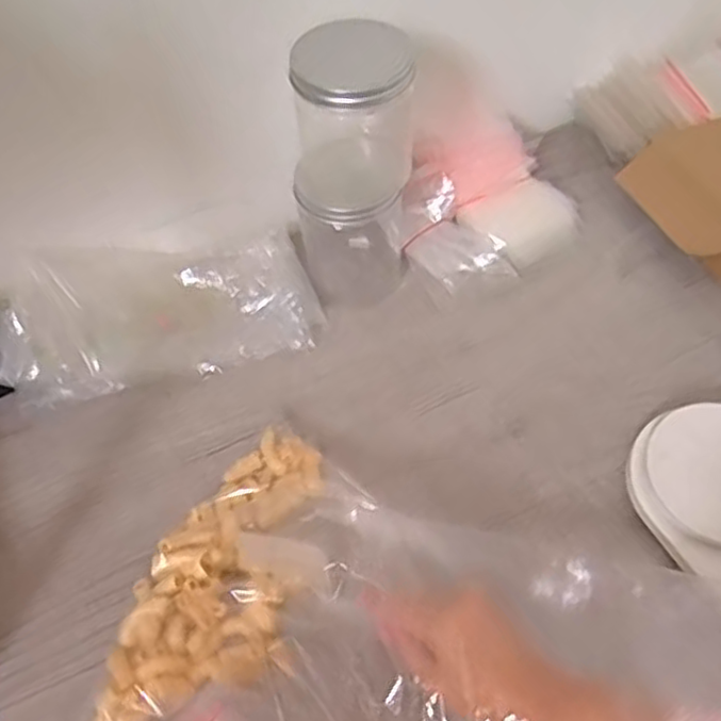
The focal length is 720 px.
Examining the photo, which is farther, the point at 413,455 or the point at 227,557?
the point at 413,455

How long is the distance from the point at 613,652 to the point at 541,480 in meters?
0.142

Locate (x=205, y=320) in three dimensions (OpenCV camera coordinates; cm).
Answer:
(-14.4, -3.7, 66.7)

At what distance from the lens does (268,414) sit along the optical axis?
61.8cm

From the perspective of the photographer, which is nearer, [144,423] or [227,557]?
[227,557]

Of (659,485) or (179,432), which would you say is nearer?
(659,485)

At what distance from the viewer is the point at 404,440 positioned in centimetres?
60.4

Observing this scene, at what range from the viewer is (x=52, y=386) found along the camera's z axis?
0.618m

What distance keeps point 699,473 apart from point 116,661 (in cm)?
43.8

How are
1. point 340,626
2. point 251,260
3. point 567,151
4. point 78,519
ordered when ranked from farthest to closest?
point 567,151 > point 251,260 > point 78,519 > point 340,626

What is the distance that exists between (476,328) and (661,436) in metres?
0.186

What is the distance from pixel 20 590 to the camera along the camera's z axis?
1.789 ft

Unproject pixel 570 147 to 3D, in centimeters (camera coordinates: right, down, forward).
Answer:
(22.9, -23.3, 78.7)

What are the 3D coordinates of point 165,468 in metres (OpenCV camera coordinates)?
(-0.163, 0.090, 0.601)

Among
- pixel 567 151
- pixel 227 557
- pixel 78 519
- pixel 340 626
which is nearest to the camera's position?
pixel 340 626

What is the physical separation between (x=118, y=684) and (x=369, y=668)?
0.179 m

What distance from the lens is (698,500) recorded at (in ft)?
1.738

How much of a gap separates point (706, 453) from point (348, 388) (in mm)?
289

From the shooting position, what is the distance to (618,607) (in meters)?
0.500

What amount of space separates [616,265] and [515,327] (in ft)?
0.425

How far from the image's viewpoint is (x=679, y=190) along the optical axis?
2.264 feet

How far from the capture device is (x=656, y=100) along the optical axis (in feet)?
2.496

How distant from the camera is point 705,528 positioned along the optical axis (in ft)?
1.714
